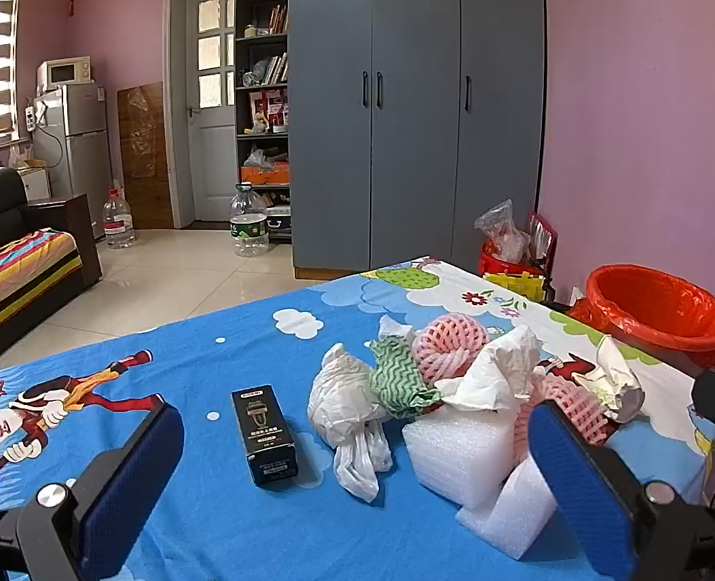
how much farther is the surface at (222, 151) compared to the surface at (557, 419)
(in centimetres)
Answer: About 304cm further away.
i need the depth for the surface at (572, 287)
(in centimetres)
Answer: It's about 141cm away.
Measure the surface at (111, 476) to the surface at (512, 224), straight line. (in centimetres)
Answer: Just about 189cm.
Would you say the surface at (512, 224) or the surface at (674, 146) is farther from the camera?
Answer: The surface at (512, 224) is more distant.
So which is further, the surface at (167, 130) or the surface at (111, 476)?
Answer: The farther one is the surface at (167, 130).
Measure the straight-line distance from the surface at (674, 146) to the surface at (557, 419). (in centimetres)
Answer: Close to 96cm.
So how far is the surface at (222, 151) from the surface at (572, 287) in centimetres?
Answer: About 280cm apart.
